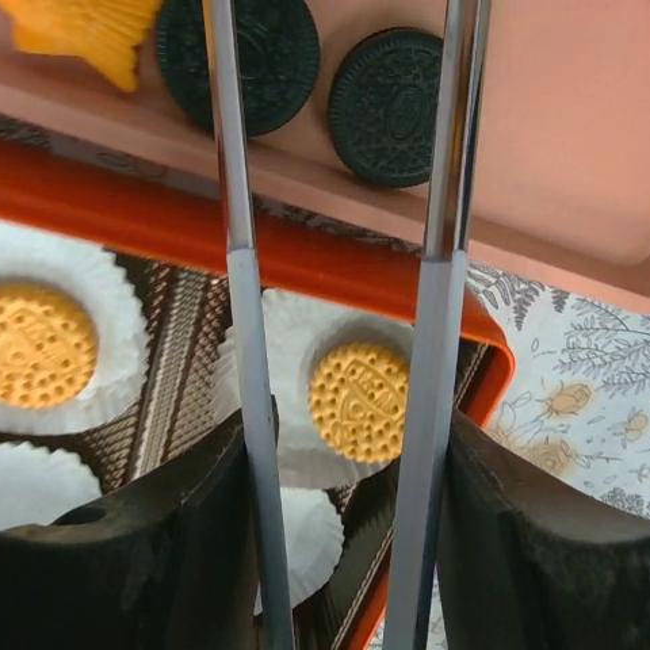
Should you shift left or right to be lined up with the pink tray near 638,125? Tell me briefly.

Right, judging by the image.

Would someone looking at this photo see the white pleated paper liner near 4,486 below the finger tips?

Yes.

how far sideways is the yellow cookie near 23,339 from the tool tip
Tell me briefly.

Should be 11.4 cm to the left.

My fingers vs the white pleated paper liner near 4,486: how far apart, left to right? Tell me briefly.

I'd say 14.2 cm to the left.

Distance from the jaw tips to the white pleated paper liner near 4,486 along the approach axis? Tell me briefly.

About 2.3 cm along the axis.

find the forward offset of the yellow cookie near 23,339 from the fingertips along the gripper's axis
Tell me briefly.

Estimated 4.7 cm.

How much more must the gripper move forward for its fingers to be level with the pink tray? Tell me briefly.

About 10.3 cm, forward only.

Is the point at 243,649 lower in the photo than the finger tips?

Yes.

